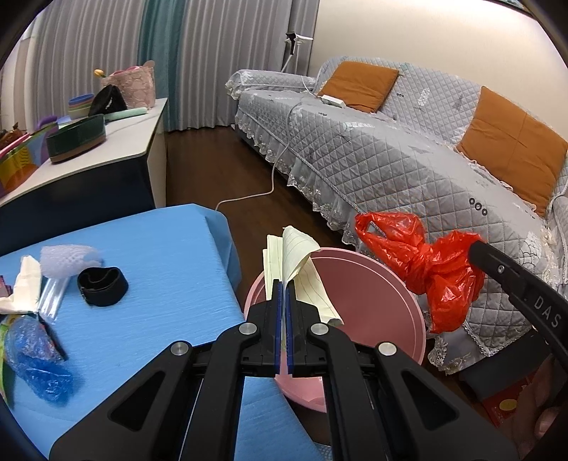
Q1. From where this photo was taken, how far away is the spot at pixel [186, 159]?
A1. 124.8 cm

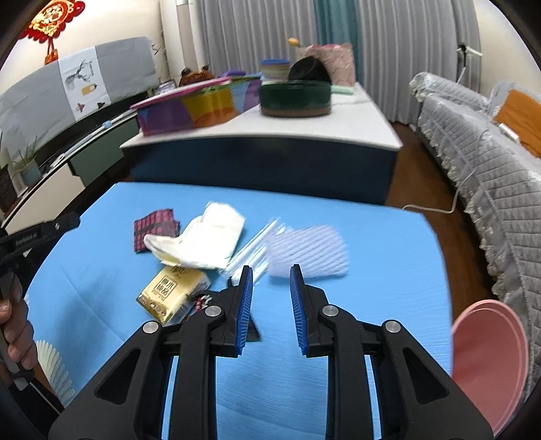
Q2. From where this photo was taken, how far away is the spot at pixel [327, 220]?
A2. 27.7 cm

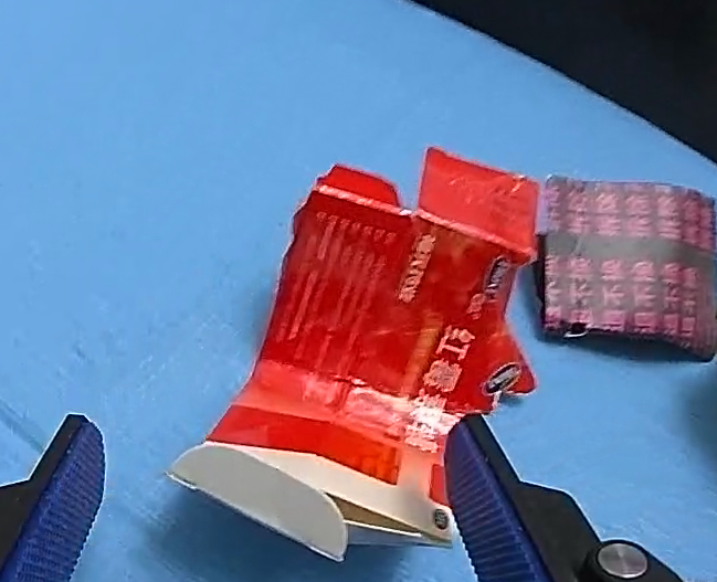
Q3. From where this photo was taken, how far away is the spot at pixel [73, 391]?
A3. 15.4 cm

